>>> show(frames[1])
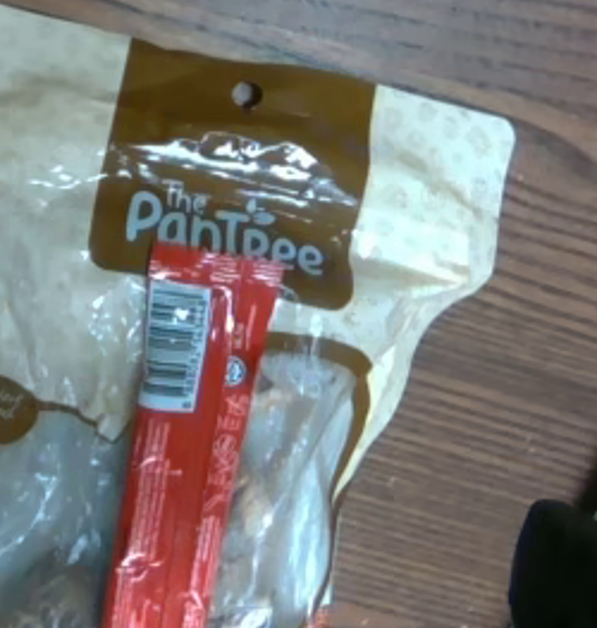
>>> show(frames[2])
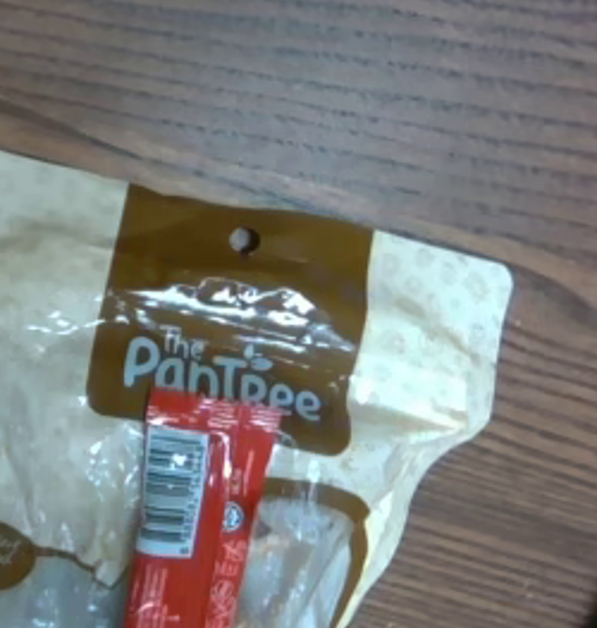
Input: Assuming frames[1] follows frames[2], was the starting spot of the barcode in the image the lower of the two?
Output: yes
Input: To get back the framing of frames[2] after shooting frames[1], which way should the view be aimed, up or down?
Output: up
